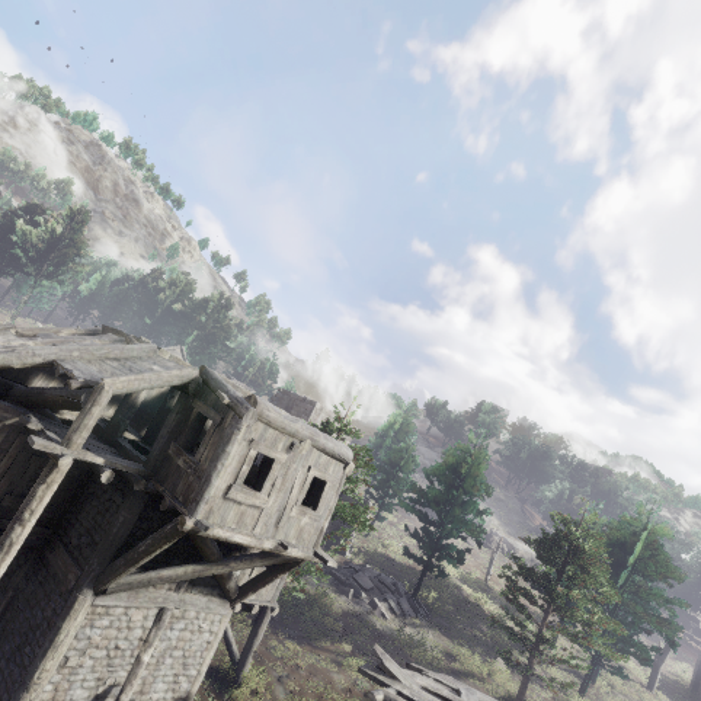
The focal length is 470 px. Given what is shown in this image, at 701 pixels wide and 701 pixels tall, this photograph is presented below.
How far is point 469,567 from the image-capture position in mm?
45901

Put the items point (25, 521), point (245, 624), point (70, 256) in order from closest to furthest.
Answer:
point (25, 521) → point (245, 624) → point (70, 256)

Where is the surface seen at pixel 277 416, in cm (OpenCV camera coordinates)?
(-186, 167, 1144)

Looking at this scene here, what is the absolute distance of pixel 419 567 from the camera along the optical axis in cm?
3798

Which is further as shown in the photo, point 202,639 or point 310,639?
point 310,639

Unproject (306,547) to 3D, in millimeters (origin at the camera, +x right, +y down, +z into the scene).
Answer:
(-1296, 5590, 13060)

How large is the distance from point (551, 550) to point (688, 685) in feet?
129

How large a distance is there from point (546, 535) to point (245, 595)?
15177mm

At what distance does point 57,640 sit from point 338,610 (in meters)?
16.9

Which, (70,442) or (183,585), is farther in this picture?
(183,585)

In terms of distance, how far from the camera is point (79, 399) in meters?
10.1

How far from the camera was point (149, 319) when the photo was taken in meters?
64.5

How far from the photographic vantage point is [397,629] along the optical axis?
80.8 ft

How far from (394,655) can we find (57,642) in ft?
53.7

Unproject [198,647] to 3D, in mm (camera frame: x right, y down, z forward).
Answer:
(-4548, 8857, 13489)

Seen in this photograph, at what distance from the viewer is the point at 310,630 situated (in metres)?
20.8

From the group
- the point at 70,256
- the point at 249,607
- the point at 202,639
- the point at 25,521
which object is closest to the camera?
the point at 25,521

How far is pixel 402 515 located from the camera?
52717 mm

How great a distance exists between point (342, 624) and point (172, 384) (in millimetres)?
16791

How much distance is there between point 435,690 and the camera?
1140 centimetres

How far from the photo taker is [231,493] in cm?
1070

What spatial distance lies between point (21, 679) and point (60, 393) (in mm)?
6633

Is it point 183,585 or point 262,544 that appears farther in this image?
point 183,585
